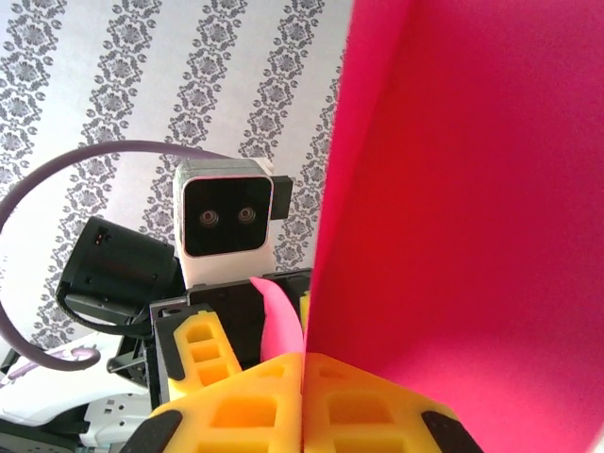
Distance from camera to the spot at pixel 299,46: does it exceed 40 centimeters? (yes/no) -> yes
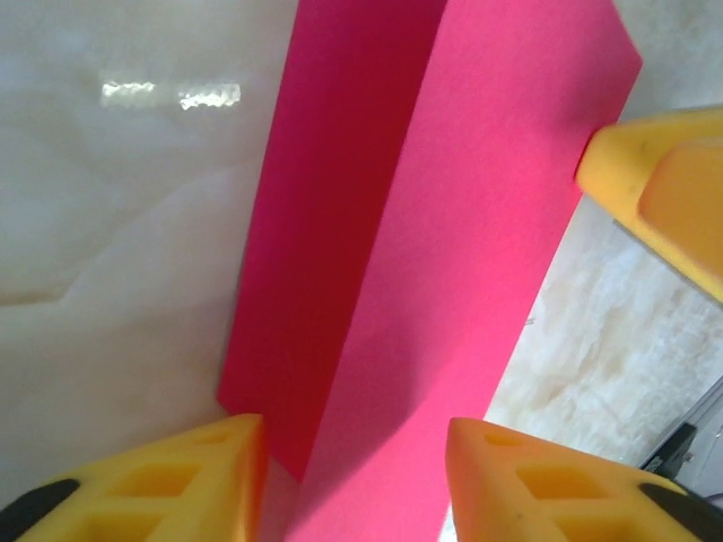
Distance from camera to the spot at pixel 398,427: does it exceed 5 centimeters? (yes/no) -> yes
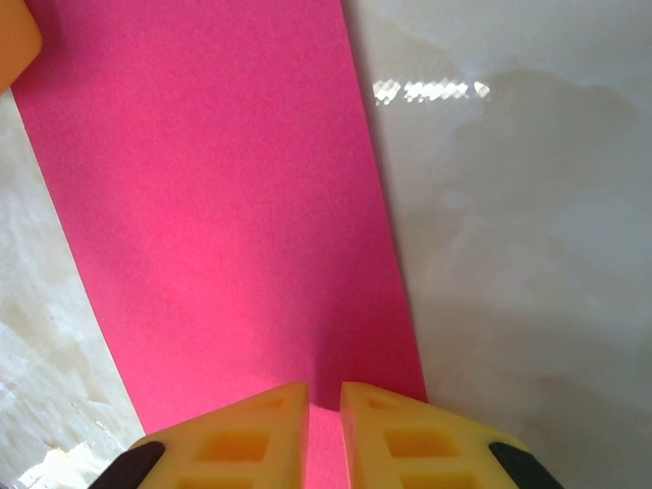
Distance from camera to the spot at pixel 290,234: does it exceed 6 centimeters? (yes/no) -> yes
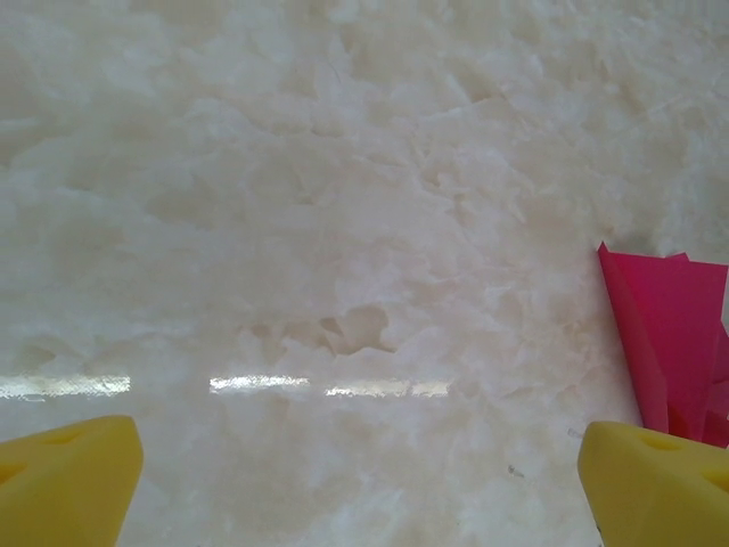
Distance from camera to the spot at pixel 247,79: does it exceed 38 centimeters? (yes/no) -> no
